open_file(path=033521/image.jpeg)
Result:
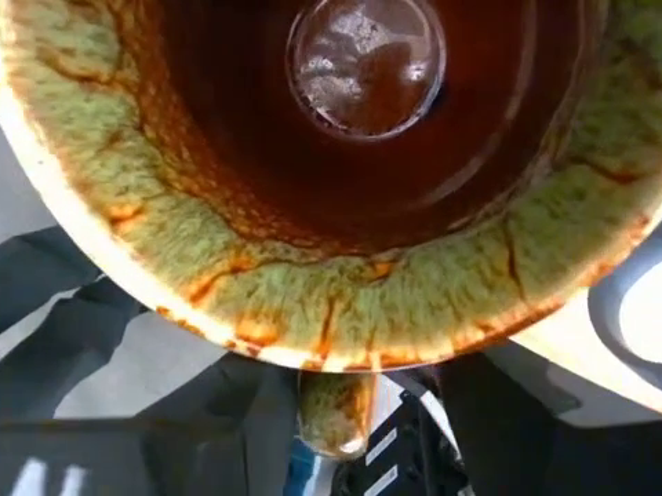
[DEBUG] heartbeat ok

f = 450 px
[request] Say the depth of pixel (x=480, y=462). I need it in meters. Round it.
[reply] Approx. 0.08 meters
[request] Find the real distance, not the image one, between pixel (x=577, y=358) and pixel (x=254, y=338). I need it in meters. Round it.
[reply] Approx. 0.18 meters
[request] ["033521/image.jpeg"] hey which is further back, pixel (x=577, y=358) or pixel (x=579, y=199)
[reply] Pixel (x=577, y=358)
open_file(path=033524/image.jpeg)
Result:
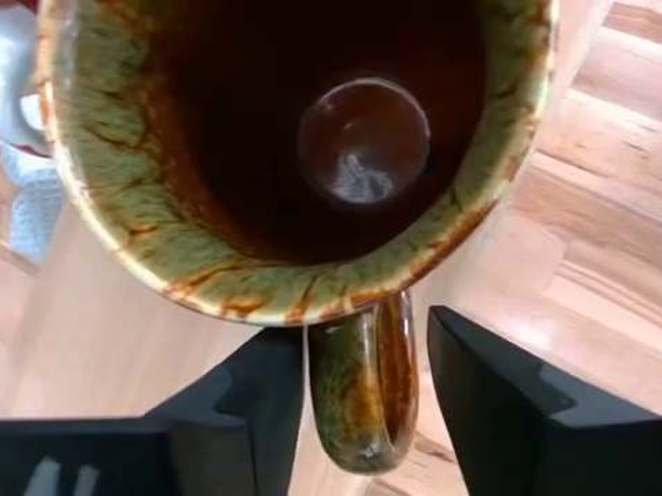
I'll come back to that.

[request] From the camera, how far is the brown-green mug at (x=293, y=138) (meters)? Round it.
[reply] Approx. 0.14 meters
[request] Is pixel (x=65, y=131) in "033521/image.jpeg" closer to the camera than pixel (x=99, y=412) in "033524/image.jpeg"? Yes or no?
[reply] Yes
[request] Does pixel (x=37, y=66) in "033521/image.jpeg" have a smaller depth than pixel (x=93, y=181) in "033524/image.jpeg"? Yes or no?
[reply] Yes
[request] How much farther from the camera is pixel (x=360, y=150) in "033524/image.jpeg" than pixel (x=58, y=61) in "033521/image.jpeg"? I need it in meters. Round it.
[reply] 0.08 meters
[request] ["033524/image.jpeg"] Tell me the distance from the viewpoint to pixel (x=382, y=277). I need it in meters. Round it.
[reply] Approx. 0.07 meters
